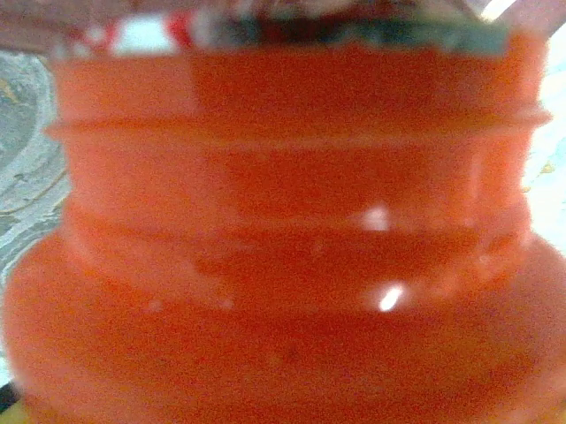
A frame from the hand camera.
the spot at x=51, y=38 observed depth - 7 centimeters.
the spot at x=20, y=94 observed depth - 7 centimeters.
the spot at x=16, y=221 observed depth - 9 centimeters.
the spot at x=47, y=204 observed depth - 9 centimeters.
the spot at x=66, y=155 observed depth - 8 centimeters.
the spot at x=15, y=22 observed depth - 6 centimeters.
